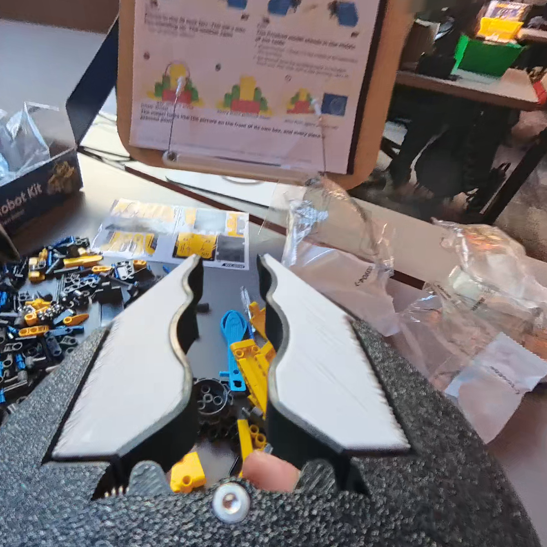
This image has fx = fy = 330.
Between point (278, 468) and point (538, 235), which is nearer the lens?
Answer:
point (278, 468)
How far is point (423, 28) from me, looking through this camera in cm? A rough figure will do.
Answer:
149
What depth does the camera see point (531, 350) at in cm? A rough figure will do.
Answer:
36
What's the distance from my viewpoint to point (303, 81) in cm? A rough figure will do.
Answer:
43
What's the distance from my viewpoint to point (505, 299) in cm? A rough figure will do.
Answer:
36
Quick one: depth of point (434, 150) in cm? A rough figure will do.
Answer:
197
